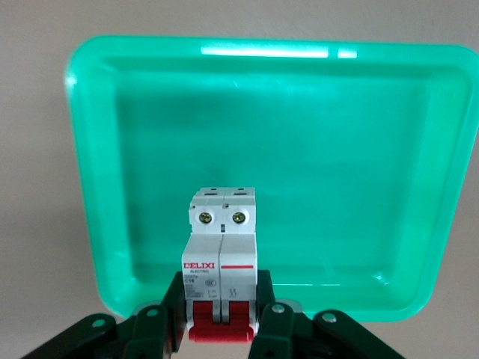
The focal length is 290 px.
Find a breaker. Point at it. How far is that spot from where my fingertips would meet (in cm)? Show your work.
Where the fingertips would meet: at (222, 286), depth ≈ 16.4 cm
Breaker: at (220, 258), depth ≈ 13.7 cm
Forward = object depth − fingertip depth = 13.7 − 16.4 = -2.7 cm
Right of the fingertips ≈ 0.1 cm
Down from the fingertips ≈ -2.3 cm
Straight-line distance = √(forward² + right² + down²) = √((-2.7)² + 0.1² + (-2.3)²) = 3.5 cm
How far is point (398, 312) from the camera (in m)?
0.291
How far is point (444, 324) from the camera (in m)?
0.336
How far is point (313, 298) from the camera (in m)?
0.302
